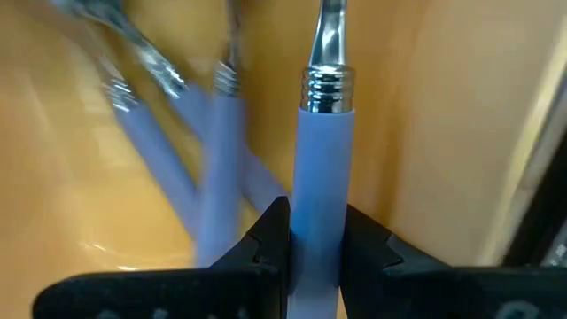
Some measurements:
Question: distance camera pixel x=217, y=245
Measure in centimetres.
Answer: approx. 12.5 centimetres

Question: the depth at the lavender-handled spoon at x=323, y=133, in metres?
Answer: approx. 0.071 metres

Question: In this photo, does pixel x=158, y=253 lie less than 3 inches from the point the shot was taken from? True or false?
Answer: false

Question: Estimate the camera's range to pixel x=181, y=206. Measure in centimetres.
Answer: approx. 12.3 centimetres

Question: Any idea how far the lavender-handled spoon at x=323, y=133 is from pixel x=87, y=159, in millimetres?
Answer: approx. 108 millimetres

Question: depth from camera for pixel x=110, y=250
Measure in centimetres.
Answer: approx. 14.1 centimetres

